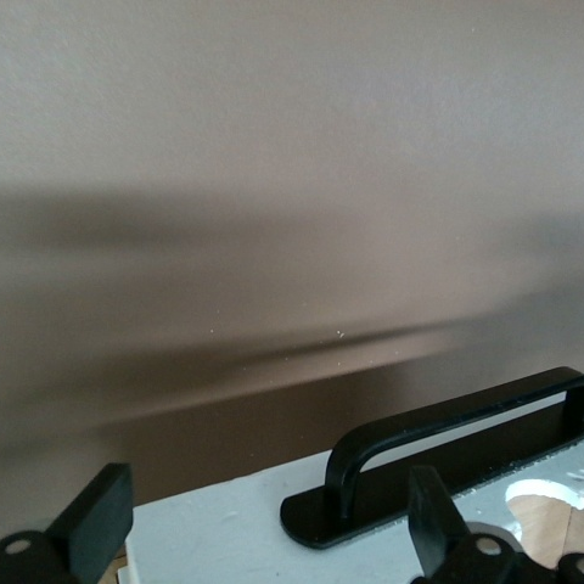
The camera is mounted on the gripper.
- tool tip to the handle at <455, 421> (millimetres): 111
